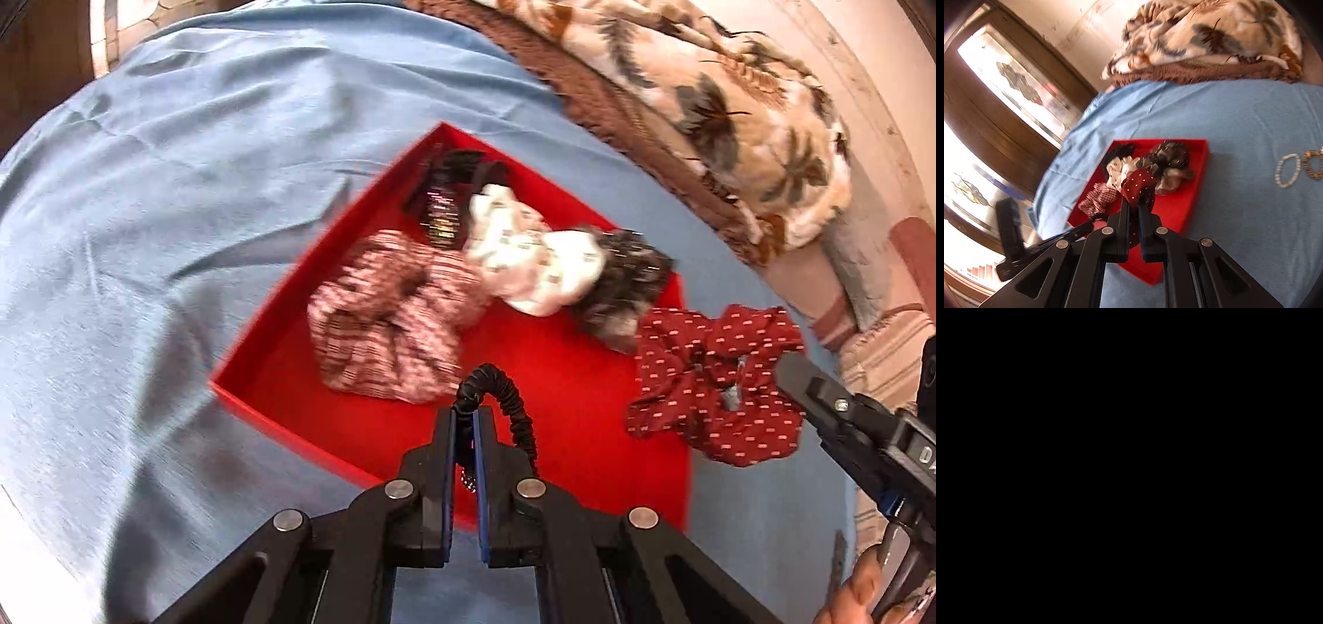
**Which one is closer to the lens, the dark red dotted scrunchie near (1141, 185) or the blue sheet near (1228, 123), in this image? Tell me briefly.**
The dark red dotted scrunchie, it seems.

**Work out whether point (1209, 115) or point (1201, 164) is the more distant one. Answer in a sentence.**
I'd go with point (1209, 115).

**Please tell me the depth of point (1183, 162) as seen from the camera. Tell me briefly.**
Somewhere near 0.221 m.

**I'd like the distance from the camera to point (1088, 111). Tell me briefly.**
Roughly 0.691 m.

**What's the additional depth of point (1034, 78) compared with point (1051, 188)? Tell me briefly.**
Approximately 0.255 m.

**Is it more than 0.5 m from the camera to point (1104, 173)? (yes/no)**
No

**Estimate the distance that separates the blue sheet near (1228, 123) and the dark red dotted scrunchie near (1141, 185). Answer in a sentence.**
It comes to 0.248 m.

